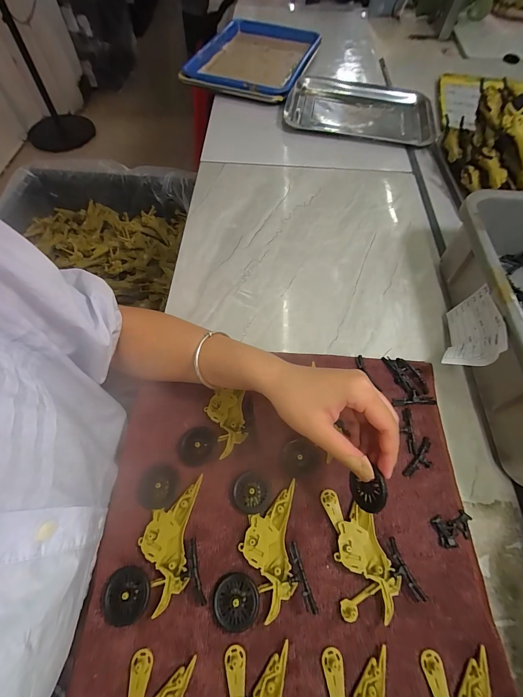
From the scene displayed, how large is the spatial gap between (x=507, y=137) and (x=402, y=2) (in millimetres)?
748

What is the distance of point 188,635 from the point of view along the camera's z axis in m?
0.24

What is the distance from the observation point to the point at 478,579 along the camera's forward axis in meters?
0.27

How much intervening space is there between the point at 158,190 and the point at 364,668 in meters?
0.84

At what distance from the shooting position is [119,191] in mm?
710

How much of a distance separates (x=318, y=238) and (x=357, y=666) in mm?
485

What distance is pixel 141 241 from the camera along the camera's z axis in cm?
73.5

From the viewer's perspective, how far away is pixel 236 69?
2.533 feet

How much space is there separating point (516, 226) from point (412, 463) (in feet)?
1.16

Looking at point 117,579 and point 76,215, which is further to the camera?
point 76,215

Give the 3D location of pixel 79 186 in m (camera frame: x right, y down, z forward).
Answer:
(-0.423, -0.377, 0.701)

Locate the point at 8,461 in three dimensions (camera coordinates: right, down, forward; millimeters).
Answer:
(-148, 66, 176)

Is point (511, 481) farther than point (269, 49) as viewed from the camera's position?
No

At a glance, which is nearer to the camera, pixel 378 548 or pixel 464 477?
pixel 378 548

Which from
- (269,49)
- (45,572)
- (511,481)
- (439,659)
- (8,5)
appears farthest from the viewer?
(8,5)

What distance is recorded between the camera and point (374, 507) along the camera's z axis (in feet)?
0.78

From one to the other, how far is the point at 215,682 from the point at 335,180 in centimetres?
65.5

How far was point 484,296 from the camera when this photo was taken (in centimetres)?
34.1

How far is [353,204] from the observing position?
1.654 ft

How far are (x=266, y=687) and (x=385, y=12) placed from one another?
1.39 metres

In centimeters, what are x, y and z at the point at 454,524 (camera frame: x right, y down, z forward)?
(18.2, 16.6, 28.4)

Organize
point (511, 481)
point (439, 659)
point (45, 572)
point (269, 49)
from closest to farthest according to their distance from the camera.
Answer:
point (45, 572) → point (439, 659) → point (511, 481) → point (269, 49)

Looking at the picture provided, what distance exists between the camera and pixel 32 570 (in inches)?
6.88
